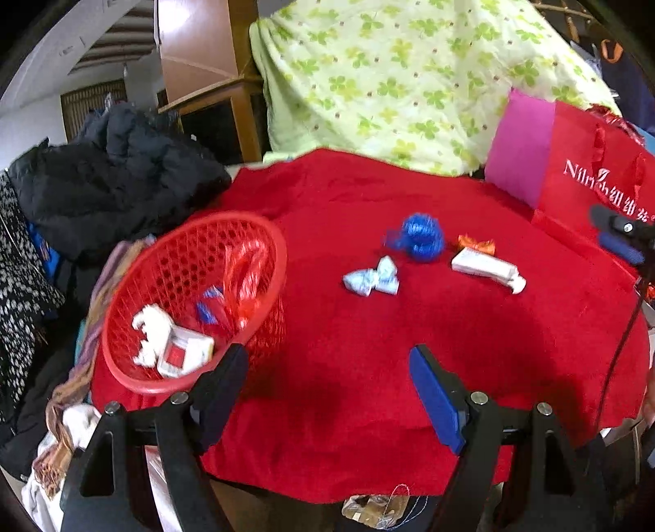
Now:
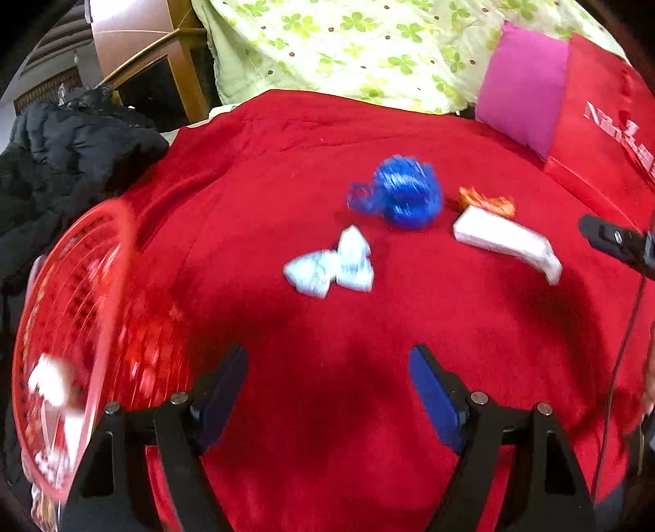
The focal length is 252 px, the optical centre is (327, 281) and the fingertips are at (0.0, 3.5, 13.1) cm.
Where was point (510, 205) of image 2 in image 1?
[493, 246]
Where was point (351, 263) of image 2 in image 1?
[385, 277]
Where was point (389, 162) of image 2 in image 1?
[411, 217]
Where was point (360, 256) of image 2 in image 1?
[391, 274]
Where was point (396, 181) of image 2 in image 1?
[415, 230]
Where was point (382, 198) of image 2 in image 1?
[406, 240]
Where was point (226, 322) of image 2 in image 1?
[302, 308]
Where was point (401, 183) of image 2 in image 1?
[419, 232]
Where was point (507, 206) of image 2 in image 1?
[490, 247]
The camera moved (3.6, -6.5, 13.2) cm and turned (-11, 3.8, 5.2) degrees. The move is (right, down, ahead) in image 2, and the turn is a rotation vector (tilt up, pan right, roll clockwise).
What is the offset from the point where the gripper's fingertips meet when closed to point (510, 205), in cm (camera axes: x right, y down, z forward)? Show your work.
Same point in image 1: (493, 246)
Lens distortion: too large to triangulate
Depth ≈ 22.3 cm
Right of the camera ≈ 21.1 cm
Down from the camera ≈ -8.7 cm
Offset = (right, down, depth) - fingertips = (21.1, -8.7, 22.3) - (0.0, 3.5, 13.1) = (21.1, -12.2, 9.2) cm
If I closed now, would that point be between the fingertips? no
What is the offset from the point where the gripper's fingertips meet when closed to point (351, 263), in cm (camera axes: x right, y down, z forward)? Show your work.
Same point in image 1: (385, 277)
Lens distortion: small
Without the rotation = (385, 277) rotated by (11, -3.8, -5.2) degrees = (366, 224)
Disparity in y = 224 - 263 = -39 px
Pixels from centre = 224 - 281 = -57 px
Depth = (focal length * move down - pixels from centre * move ahead) / disparity = (252 * (-6.5) - (-57) * 13.2) / (-39) = (-1638 - (-752.4)) / (-39) = -885.6 / (-39) = 22.7 cm
Right of the camera = (x - centre x) * depth / focal length = (351 - 327) * 22.7 / 252 = 2.2 cm
Down from the camera = (y - centre y) * depth / focal length = (263 - 281) * 22.7 / 252 = -1.6 cm
Offset = (right, down, depth) - fingertips = (2.2, -1.6, 22.7) - (0.0, 3.5, 13.1) = (2.2, -5.1, 9.6) cm
If I closed now, would that point be between the fingertips? no
